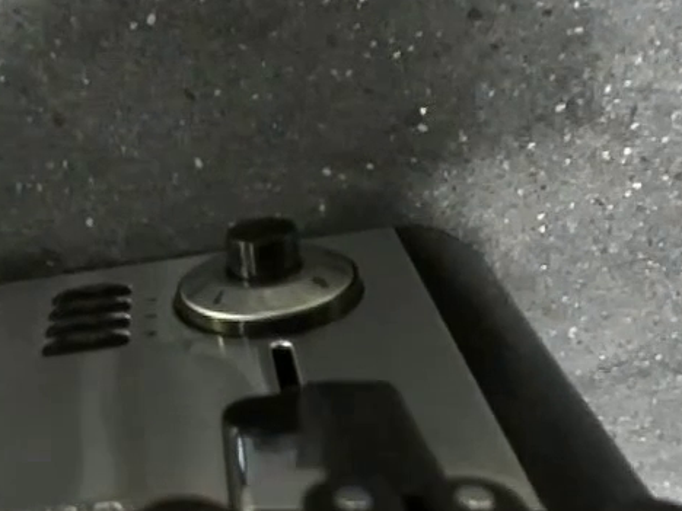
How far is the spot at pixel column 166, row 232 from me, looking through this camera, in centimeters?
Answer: 33.3 cm
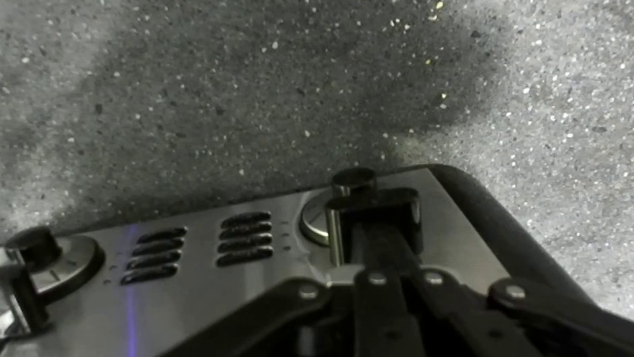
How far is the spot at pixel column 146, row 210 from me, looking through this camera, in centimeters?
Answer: 24.9 cm
